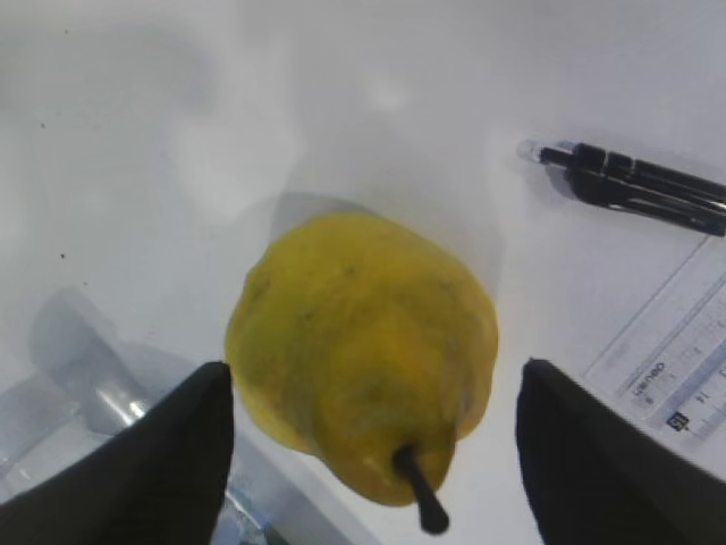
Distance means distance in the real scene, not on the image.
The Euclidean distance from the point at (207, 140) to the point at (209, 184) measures 0.6 in.
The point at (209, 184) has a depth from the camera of 7.3 in.
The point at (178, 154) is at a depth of 7.3 in.
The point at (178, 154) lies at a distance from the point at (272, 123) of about 1.3 in.
